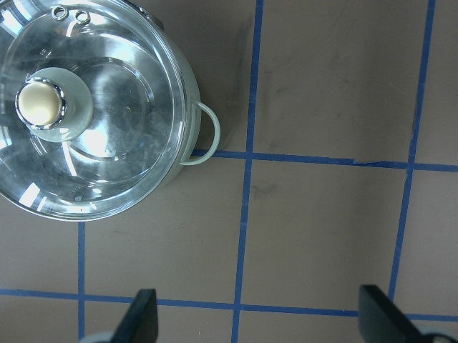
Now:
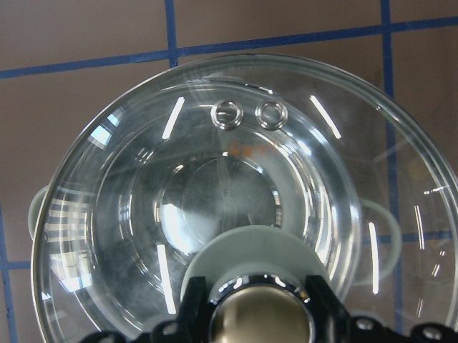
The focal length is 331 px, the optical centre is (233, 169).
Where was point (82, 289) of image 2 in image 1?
out of view
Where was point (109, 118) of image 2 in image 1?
out of view
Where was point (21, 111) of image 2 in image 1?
out of view
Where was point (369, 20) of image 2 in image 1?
out of view
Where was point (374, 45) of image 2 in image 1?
out of view
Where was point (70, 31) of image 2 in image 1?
out of view
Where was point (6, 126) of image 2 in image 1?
out of view
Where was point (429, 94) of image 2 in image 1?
[282, 42]
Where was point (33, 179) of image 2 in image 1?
out of view
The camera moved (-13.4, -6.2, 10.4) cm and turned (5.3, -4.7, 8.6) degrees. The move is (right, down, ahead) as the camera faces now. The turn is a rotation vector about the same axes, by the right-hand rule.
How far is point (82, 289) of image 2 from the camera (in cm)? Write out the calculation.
In image 1: out of view, so can't triangulate
Depth by eye: about 21.3 cm
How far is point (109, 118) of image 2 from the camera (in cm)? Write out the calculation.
In image 1: out of view, so can't triangulate
Depth by eye: about 19.9 cm
